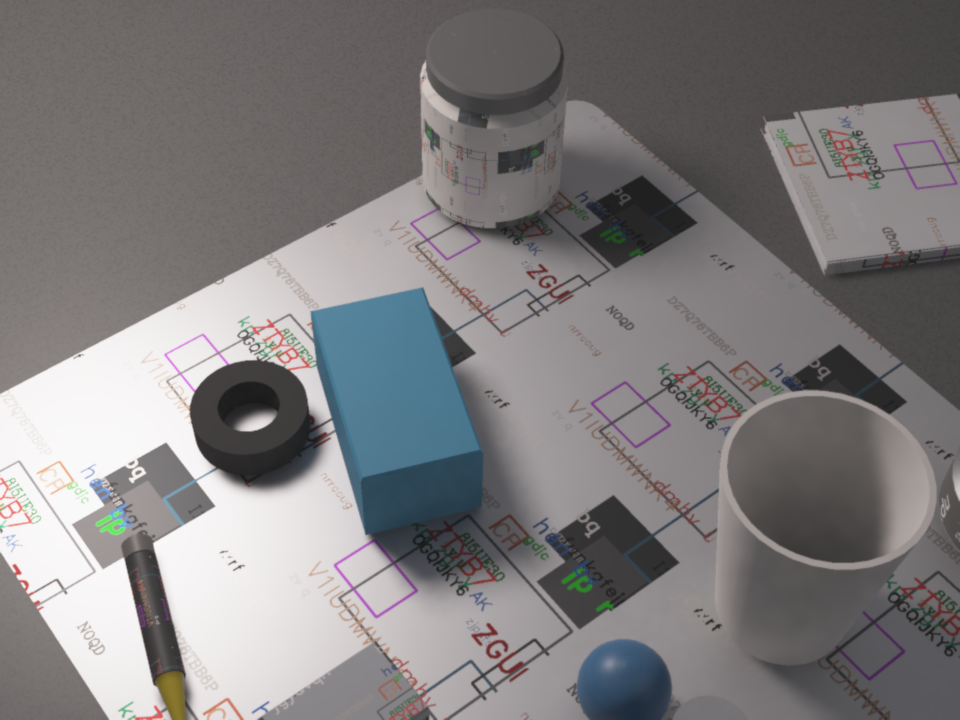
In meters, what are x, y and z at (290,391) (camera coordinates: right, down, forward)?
(-0.099, 0.016, 0.759)

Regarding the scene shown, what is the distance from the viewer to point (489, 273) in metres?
0.838

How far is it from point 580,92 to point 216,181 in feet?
0.785

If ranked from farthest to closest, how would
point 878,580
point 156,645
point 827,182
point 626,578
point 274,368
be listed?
point 827,182 > point 274,368 > point 626,578 > point 156,645 > point 878,580

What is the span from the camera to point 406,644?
691mm

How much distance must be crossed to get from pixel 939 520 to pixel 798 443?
0.120m

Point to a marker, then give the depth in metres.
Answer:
(155, 622), 0.679 metres

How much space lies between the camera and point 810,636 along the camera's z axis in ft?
2.149

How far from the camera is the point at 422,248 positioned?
85.0 centimetres

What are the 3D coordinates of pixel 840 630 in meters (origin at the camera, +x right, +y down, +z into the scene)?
(0.163, 0.122, 0.660)

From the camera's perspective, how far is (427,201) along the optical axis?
2.865ft

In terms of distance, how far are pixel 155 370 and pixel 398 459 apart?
17.2 centimetres

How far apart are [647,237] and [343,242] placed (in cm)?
17.8

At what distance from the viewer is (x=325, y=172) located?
0.888m

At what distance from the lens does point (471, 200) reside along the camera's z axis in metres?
0.837

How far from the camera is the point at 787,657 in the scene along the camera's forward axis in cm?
67.8

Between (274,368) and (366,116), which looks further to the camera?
(366,116)

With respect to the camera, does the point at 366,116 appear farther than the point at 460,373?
Yes

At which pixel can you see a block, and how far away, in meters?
(397, 410), 0.714 meters
